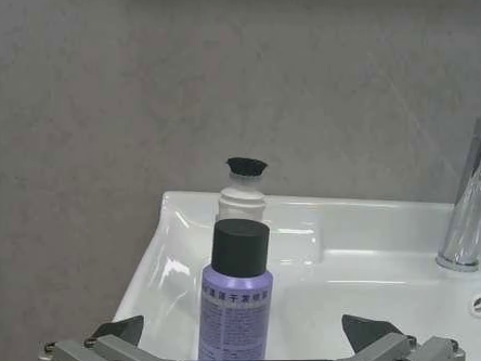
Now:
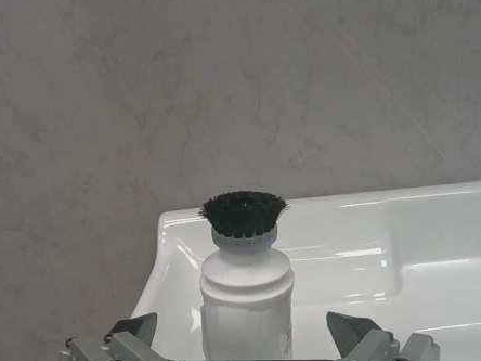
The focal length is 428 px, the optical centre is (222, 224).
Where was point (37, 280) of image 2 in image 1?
[56, 231]
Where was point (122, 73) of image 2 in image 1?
[155, 89]
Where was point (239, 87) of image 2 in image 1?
[233, 112]
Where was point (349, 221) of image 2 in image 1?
[293, 214]
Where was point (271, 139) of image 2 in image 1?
[248, 151]
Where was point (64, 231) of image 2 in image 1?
[86, 195]
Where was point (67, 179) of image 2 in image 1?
[98, 157]
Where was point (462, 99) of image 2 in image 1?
[373, 144]
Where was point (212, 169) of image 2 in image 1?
[205, 166]
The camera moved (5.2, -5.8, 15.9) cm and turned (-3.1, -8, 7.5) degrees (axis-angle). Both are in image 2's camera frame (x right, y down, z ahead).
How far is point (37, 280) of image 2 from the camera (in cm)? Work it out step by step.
Match in image 1: (56, 231)
Lens distortion: small
Without the rotation = (56, 231) rotated by (3.1, 8, -7.5) degrees = (122, 225)
Parallax in x = 122 - 37 = 85 px
Pixels from centre = 122 - 222 = -100 px
Depth = (focal length × move right - pixels from centre × move ahead) / parallax = (428 × 5.2 - (-100) × 15.9) / 85 = (2225.6 - (-1590)) / 85 = 3815.6 / 85 = 44.9 cm
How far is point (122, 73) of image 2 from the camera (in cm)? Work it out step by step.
Match in image 1: (155, 89)
Lens distortion: small
Without the rotation = (155, 89) rotated by (3.1, 8, -7.5) degrees = (196, 71)
Parallax in x = 196 - 122 = 74 px
Pixels from centre = 196 - 222 = -26 px
Depth = (focal length × move right - pixels from centre × move ahead) / parallax = (428 × 5.2 - (-26) × 15.9) / 74 = (2225.6 - (-413.4)) / 74 = 2639 / 74 = 35.7 cm
